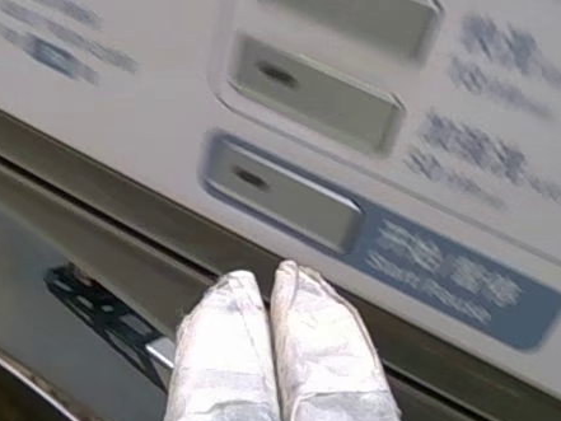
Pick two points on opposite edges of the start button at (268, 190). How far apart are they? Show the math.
True size ≈ 3.0 cm
Edge pixels: (209, 161), (355, 234)
Apparent size = √((355 − 209)² + (234 − 161)²) = 163 px
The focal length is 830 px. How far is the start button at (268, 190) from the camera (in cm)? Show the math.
Distance from the camera = focal length × true size / apparent size = 830 × 3.0 / 163 = 15.3 cm
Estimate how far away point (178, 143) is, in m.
0.154
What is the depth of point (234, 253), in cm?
16.3
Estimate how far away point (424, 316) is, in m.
0.147
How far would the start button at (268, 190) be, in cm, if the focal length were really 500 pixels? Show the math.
Distance from the camera = focal length × true size / apparent size = 500 × 3.0 / 163 = 9.2 cm
